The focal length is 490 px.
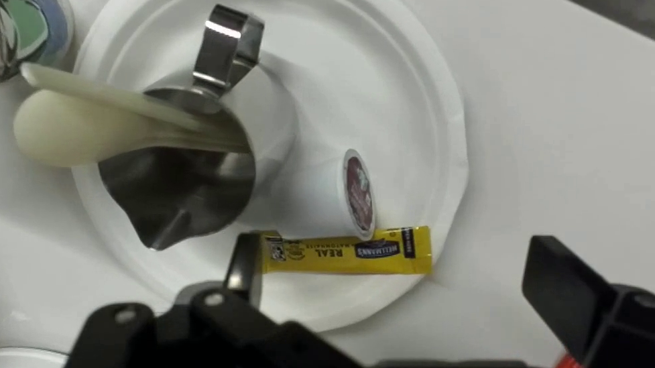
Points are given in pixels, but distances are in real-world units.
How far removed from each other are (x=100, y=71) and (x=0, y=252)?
159 millimetres

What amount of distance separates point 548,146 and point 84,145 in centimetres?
23.0

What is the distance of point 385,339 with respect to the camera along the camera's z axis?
32.2 cm

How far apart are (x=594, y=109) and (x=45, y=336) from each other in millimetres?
379

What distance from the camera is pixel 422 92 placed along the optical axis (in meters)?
0.258

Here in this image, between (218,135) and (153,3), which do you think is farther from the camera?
(153,3)

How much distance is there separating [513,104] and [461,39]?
4.4 centimetres

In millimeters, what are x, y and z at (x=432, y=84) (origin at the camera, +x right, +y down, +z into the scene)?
(52, -50, 251)

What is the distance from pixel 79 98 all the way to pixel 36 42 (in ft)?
0.340

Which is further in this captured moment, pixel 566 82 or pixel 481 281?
pixel 481 281

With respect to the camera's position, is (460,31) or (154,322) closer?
(154,322)

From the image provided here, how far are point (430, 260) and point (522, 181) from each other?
6.7 centimetres

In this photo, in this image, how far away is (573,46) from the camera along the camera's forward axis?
0.844 feet

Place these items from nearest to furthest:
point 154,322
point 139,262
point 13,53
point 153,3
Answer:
1. point 154,322
2. point 13,53
3. point 153,3
4. point 139,262

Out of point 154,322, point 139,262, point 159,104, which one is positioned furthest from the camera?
point 139,262

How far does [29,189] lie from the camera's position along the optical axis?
307mm

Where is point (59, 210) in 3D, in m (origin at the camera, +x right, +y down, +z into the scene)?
(-0.174, 0.017, 0.309)

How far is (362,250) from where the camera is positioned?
0.930 ft

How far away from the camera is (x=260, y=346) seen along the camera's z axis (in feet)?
0.294

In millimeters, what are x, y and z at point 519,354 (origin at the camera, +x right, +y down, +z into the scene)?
(121, 108, 317)

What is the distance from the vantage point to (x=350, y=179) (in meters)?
0.255

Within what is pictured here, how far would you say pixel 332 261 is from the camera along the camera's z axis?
29.2 cm

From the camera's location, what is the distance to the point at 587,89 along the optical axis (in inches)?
10.34
